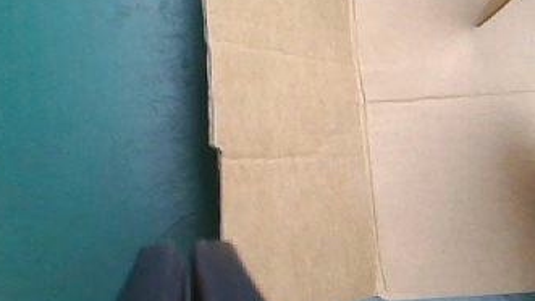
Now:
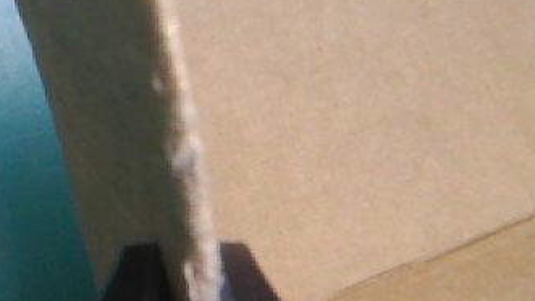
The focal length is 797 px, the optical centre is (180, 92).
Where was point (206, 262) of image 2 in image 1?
moved
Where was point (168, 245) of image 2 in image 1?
on the gripper
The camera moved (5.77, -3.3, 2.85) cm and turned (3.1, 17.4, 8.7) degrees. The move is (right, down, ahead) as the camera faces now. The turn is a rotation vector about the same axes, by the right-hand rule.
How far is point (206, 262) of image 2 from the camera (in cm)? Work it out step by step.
Same point in image 1: it moved, so can't triangulate
Depth ≈ 9.8 cm
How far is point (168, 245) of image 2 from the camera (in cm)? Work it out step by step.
Same point in image 1: it moves with the camera, so can't triangulate
Depth ≈ 10.5 cm
